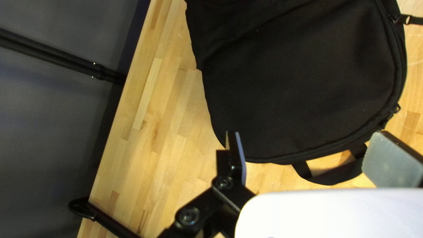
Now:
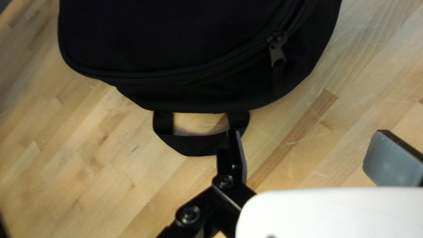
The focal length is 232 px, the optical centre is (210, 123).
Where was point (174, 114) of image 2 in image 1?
[307, 161]
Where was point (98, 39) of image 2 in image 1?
[267, 140]
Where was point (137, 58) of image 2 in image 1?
[303, 144]
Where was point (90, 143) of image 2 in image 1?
hidden
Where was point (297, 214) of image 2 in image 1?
on the gripper
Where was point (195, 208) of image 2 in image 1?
on the gripper
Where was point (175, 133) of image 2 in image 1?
[313, 173]
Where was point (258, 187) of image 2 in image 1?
hidden
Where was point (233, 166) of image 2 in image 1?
on the gripper
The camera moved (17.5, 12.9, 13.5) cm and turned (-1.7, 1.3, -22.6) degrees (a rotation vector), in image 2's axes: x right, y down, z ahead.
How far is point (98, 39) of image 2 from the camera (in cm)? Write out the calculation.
Match in image 1: (267, 140)
Lens distortion: small
Corrected for the turn = (267, 140) rotated by (1.7, -1.3, 22.6) degrees = (252, 153)
Shift in x = 252 - 98 = 154 px
Pixels from centre = 252 - 210 = 42 px
Depth = (focal length * move right - pixels from centre * move ahead) / shift = (232 * 17.5 - 42 * 13.5) / 154 = (4060 - 567) / 154 = 3493 / 154 = 22.7 cm
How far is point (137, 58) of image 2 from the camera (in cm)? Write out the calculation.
Match in image 1: (303, 144)
Lens distortion: small
Corrected for the turn = (303, 144) rotated by (1.7, -1.3, 22.6) degrees = (283, 170)
Shift in x = 283 - 137 = 146 px
Pixels from centre = 283 - 210 = 73 px
Depth = (focal length * move right - pixels from centre * move ahead) / shift = (232 * 17.5 - 73 * 13.5) / 146 = (4060 - 985.5) / 146 = 3074.5 / 146 = 21.1 cm
